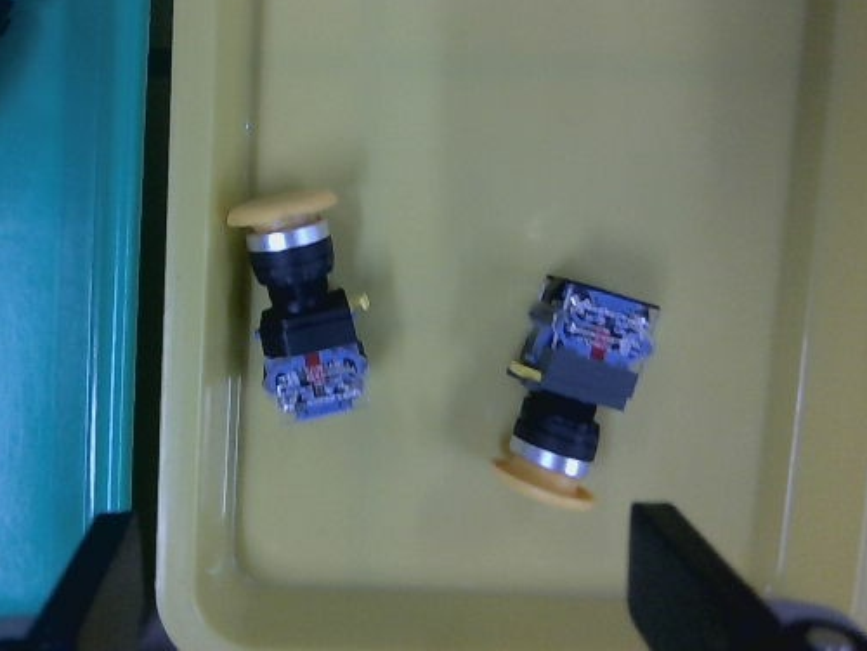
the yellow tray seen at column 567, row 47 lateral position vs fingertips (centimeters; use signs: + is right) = 7.9
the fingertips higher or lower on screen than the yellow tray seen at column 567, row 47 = lower
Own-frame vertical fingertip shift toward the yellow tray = up
